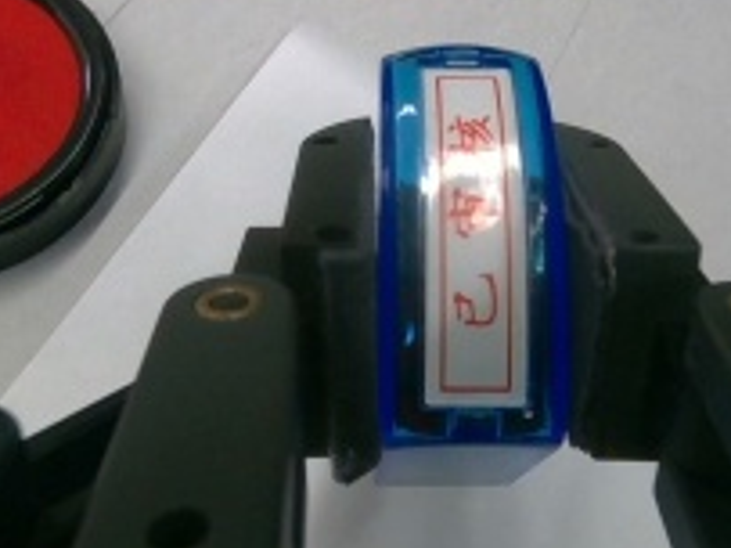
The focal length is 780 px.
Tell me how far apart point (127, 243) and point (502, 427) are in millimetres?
88

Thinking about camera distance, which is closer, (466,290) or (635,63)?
(466,290)

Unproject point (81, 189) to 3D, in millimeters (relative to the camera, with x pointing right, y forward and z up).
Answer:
(-53, 147, 16)

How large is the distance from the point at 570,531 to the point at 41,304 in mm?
106

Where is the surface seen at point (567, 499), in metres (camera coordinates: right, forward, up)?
(0.038, 0.144, -0.042)

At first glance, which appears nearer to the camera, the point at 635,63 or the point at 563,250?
the point at 563,250

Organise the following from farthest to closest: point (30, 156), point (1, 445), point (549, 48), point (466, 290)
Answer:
point (549, 48), point (30, 156), point (466, 290), point (1, 445)

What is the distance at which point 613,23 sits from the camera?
0.192m

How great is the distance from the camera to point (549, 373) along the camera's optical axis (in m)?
0.094

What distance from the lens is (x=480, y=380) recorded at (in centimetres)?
9.4

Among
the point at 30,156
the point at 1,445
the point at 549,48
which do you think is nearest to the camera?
the point at 1,445

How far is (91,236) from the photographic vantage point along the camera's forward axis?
15.3cm

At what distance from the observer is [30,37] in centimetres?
15.4

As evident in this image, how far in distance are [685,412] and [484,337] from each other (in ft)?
0.079

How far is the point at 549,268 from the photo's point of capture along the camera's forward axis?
9.4 cm

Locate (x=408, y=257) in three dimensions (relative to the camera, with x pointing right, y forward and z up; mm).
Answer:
(5, 94, 2)

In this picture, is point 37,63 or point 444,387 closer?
point 444,387

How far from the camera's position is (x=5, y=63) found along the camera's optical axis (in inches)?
5.97

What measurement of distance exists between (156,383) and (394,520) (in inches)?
3.22

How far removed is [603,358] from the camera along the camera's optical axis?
8.7 cm

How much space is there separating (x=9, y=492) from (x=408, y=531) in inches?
3.50

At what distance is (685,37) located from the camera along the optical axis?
19.4 cm

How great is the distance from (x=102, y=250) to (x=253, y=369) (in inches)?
3.63
